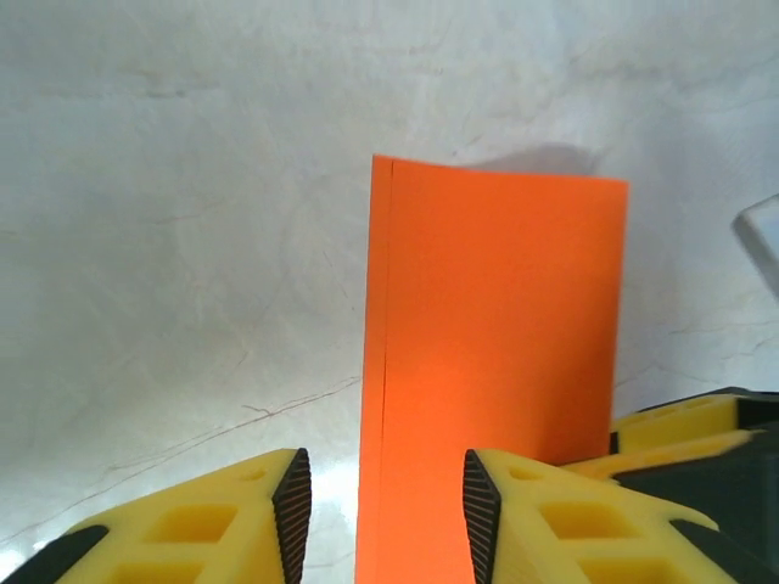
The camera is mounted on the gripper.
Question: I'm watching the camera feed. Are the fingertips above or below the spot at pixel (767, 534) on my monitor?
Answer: The fingertips appear above the spot at pixel (767, 534) in the picture.

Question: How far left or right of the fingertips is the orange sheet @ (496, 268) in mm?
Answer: Seen from the wrist camera, the orange sheet @ (496, 268) is offset from the fingertips by 36 mm to the right.

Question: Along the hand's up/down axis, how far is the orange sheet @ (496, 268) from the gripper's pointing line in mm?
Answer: In the gripper frame, the vertical correction needed to align with the orange sheet @ (496, 268) is 12 mm up.

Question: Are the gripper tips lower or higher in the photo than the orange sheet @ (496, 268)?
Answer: The gripper tips are lower in the photo.

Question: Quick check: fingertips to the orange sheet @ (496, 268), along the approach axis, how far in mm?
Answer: Along where the gripper points, the separation between its tips and the orange sheet @ (496, 268) is 75 mm.

